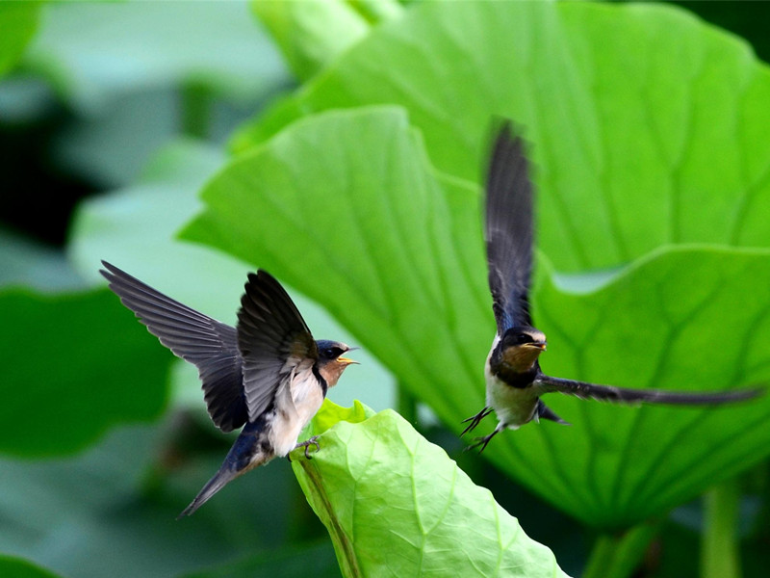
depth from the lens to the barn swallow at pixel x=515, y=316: 98 centimeters.
